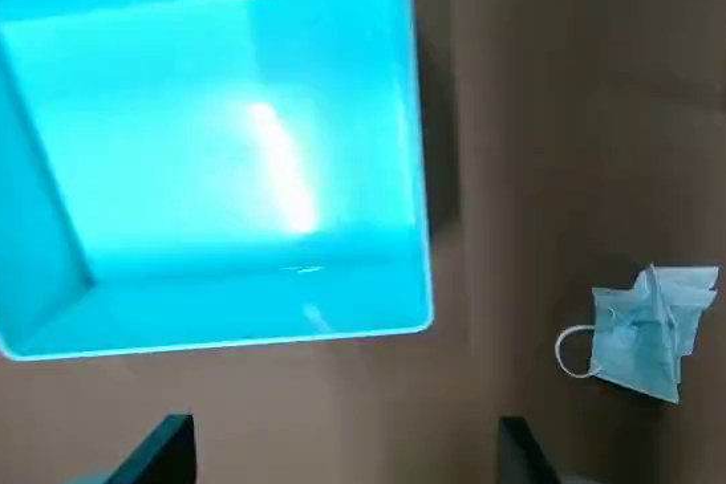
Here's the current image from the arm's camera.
The alignment correction needed for the blue box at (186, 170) in the gripper's own frame is 15.1 cm left and 8.8 cm up.
The forward offset of the blue box from the gripper's fingertips along the tool axis is 27.3 cm.
